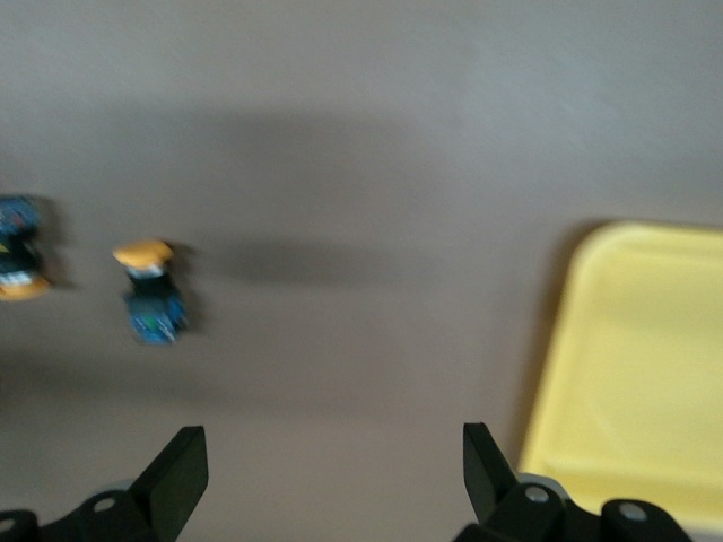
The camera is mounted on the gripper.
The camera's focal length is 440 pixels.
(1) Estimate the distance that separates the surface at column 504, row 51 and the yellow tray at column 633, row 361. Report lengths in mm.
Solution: 270
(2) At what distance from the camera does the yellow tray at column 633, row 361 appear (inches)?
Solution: 14.3
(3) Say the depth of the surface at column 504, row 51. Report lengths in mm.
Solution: 294
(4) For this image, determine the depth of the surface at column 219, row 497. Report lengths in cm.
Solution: 45.1
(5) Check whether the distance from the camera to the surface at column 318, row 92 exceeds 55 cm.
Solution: No
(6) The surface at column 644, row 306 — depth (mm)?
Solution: 347
